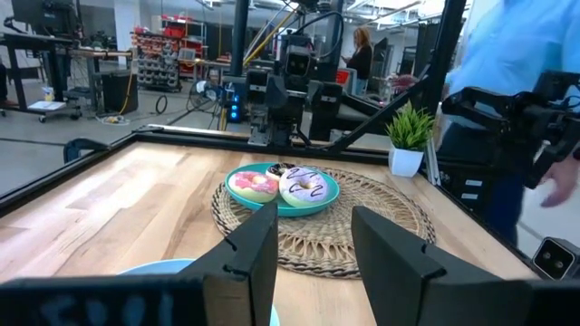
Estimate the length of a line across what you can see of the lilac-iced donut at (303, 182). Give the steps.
True size ≈ 7.4 cm
Opposite edges: (279, 187), (327, 187)
Apparent size = 327 − 279 = 48 px
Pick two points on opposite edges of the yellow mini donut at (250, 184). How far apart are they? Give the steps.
True size ≈ 7.8 cm
Opposite edges: (230, 177), (277, 194)
Apparent size = √((277 − 230)² + (194 − 177)²) = 50 px
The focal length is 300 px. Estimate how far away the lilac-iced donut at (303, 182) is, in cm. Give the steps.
Depth = focal length × true size ÷ apparent size = 300 × 7.4 ÷ 48 = 46.2 cm
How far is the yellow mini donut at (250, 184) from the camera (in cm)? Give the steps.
Depth = focal length × true size ÷ apparent size = 300 × 7.8 ÷ 50 = 46.8 cm
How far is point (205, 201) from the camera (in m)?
0.419
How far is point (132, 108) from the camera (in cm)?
335.3
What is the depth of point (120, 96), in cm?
325.5
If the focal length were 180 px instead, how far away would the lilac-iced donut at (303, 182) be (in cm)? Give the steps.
Depth = focal length × true size ÷ apparent size = 180 × 7.4 ÷ 48 = 27.8 cm
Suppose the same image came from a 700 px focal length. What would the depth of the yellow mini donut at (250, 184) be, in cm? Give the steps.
Depth = focal length × true size ÷ apparent size = 700 × 7.8 ÷ 50 = 109.2 cm
